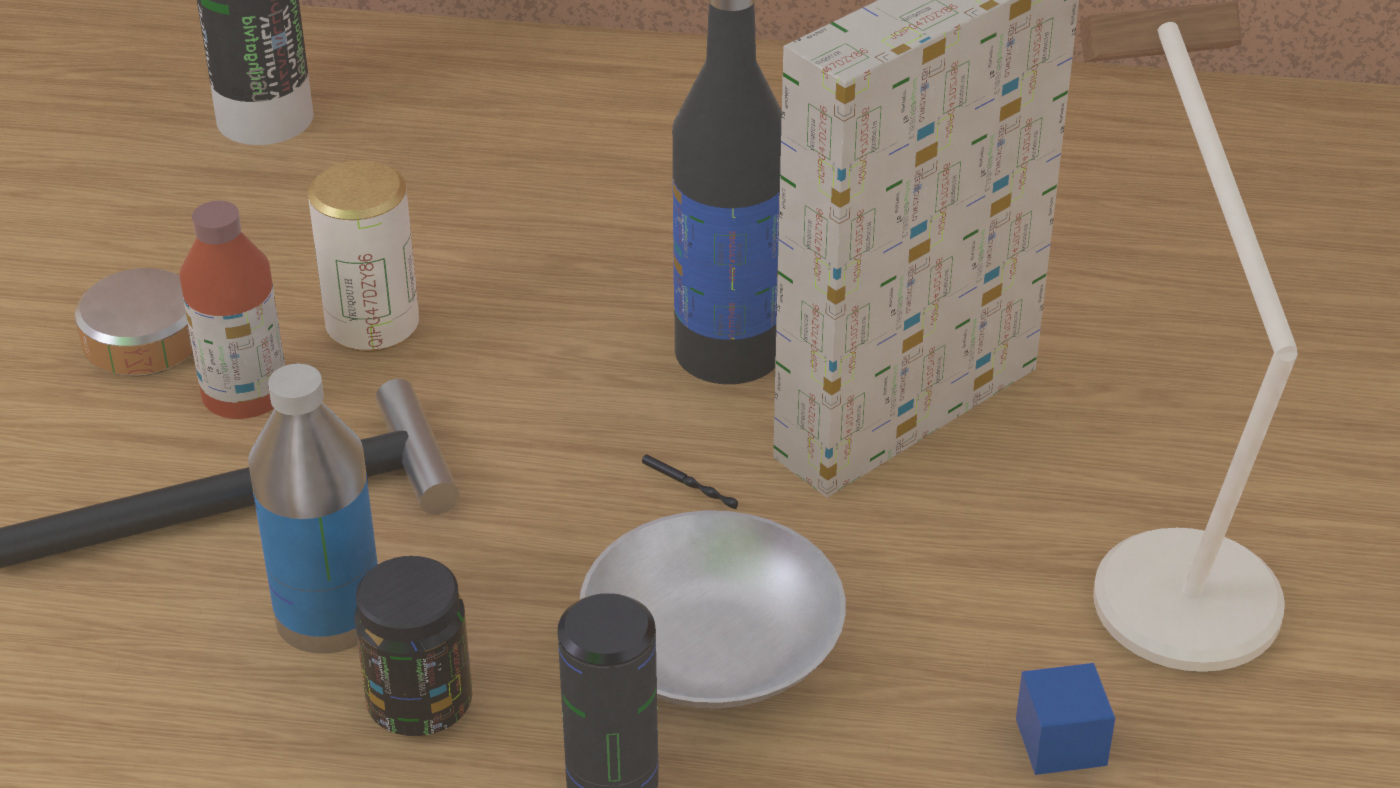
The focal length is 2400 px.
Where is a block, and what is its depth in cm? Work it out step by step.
Location: (1065, 718)
Edges: (1059, 667), (1072, 769)
Span in the image = sqrt((1072 - 1059)**2 + (769 - 667)**2) = 103 px
True span ~ 5.9 cm
Distance = focal length * true span / span in the image = 2400 * 5.9 / 103 = 137.5 cm
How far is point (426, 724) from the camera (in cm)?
139.6
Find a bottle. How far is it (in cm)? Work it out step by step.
Location: (311, 513)
Edges: (257, 517), (369, 499)
Span in the image = sqrt((369 - 257)**2 + (517 - 499)**2) = 113 px
True span ~ 6.6 cm
Distance = focal length * true span / span in the image = 2400 * 6.6 / 113 = 140.2 cm
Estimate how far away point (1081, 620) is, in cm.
147.9
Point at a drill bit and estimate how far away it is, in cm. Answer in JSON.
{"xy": [687, 480], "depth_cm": 156.9}
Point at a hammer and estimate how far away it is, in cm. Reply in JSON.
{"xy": [235, 490], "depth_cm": 153.8}
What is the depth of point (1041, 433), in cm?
161.1
